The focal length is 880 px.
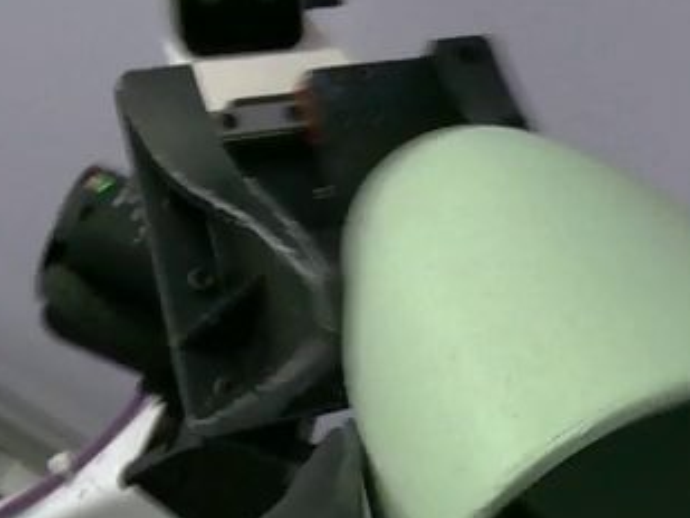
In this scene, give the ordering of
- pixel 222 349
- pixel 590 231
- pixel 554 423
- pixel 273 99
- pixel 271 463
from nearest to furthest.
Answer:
pixel 554 423, pixel 590 231, pixel 222 349, pixel 273 99, pixel 271 463

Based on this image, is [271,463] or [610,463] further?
[271,463]

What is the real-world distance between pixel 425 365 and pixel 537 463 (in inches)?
1.08

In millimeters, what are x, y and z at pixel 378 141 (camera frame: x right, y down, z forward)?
(10, -33, 254)

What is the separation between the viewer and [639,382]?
0.301ft

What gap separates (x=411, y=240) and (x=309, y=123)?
0.123 meters

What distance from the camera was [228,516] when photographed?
1.301 ft

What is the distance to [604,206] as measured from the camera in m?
0.130

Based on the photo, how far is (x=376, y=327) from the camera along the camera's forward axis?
0.135 meters

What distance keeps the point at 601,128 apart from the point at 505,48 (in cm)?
9.3

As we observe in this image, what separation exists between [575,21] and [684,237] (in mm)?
513

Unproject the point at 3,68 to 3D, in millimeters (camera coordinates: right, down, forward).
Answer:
(-231, -128, 626)

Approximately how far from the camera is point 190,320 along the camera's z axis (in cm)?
22.2

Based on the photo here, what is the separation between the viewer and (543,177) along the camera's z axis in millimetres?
142

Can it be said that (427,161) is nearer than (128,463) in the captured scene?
Yes

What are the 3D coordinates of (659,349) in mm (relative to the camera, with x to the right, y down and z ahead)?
(35, 10, 96)

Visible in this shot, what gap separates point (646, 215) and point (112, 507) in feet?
1.111

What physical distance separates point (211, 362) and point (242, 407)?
21 millimetres

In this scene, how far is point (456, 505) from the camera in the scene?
0.315 ft

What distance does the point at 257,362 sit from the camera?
0.694 ft

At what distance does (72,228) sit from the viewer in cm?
34.1

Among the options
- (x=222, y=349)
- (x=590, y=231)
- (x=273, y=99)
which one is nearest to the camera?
(x=590, y=231)

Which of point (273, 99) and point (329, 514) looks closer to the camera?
point (329, 514)
